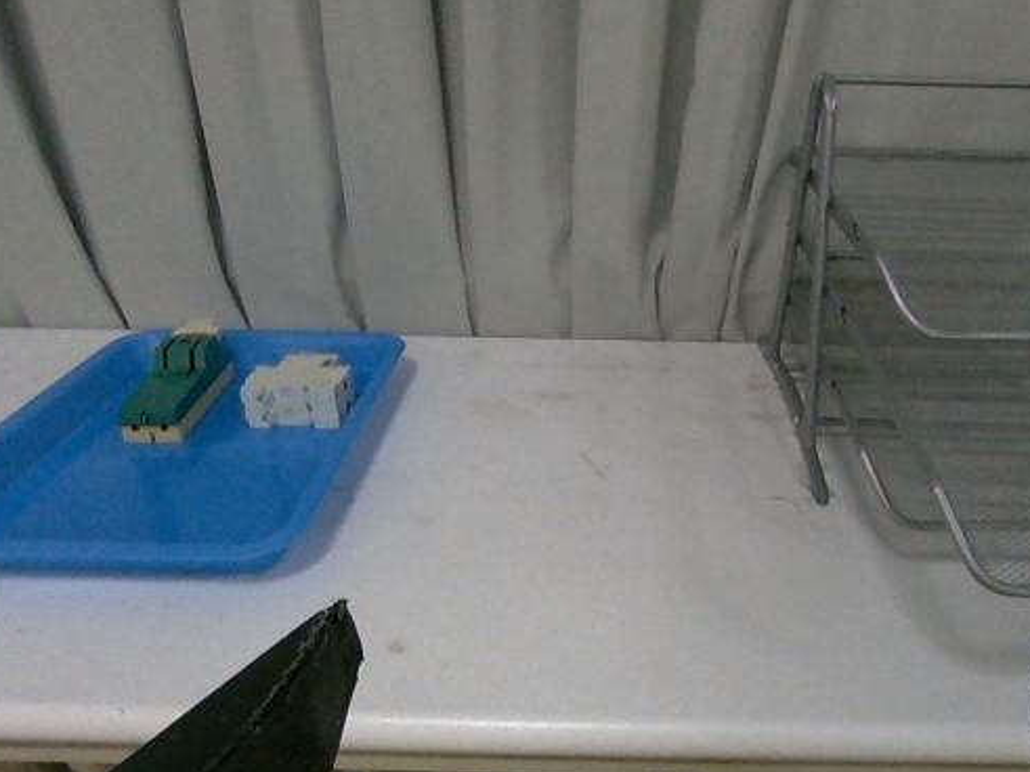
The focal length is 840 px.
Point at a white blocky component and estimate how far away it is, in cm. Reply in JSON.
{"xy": [292, 391], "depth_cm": 64.5}
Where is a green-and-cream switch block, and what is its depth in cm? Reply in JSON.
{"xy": [175, 382], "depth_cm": 65.8}
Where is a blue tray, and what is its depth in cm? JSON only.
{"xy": [147, 483], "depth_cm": 59.5}
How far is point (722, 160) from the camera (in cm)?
69.3
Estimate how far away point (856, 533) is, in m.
0.553
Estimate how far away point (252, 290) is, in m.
0.791
